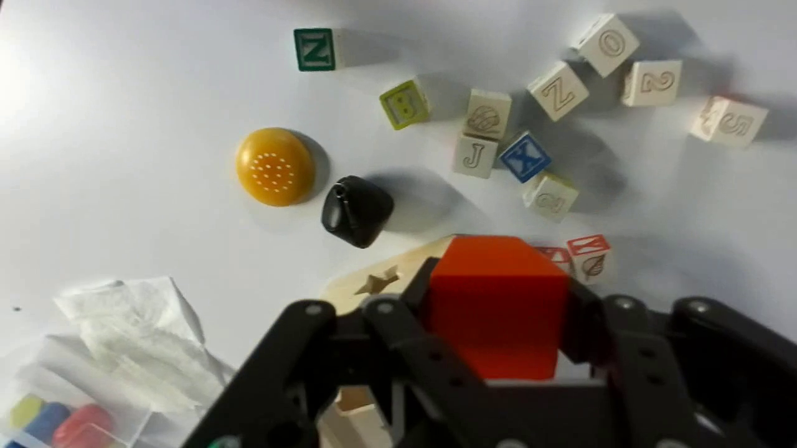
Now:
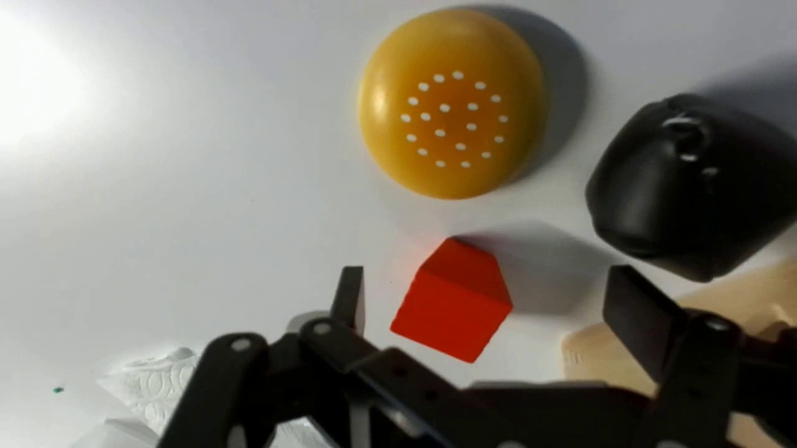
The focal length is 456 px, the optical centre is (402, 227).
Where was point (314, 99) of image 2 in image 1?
[217, 152]
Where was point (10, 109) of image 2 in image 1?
[55, 130]
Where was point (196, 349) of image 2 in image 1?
[127, 282]
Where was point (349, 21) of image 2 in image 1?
[236, 124]
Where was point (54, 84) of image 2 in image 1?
[86, 123]
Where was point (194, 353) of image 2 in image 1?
[124, 284]
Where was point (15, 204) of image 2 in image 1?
[36, 179]
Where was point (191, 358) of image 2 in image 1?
[122, 286]
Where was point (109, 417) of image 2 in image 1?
[49, 333]
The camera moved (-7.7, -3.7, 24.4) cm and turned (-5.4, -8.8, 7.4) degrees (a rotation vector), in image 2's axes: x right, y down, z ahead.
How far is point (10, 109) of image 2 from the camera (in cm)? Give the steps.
Match in image 1: (55, 130)
Lens distortion: small
With the camera's turn undone = (55, 130) rotated by (5.4, 8.8, -7.4) degrees = (138, 134)
Disparity in x = 138 - 10 = 128 px
Pixels from centre = 138 - 402 = -264 px
Depth = (focal length × move right - pixels from centre × move ahead) / disparity = (456 × (-7.7) - (-264) × 24.4) / 128 = (-3511.2 - (-6441.6)) / 128 = 2930.4 / 128 = 22.9 cm
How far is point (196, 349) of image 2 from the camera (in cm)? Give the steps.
Match in image 1: (127, 282)
Lens distortion: small
With the camera's turn undone = (127, 282) rotated by (5.4, 8.8, -7.4) degrees = (223, 264)
Disparity in y = 264 - 349 = -85 px
Pixels from centre = 264 - 227 = 37 px
Depth = (focal length × move down - pixels from centre × move ahead) / disparity = (456 × (-3.7) - 37 × 24.4) / (-85) = (-1687.2 - 902.8) / (-85) = -2590 / (-85) = 30.5 cm
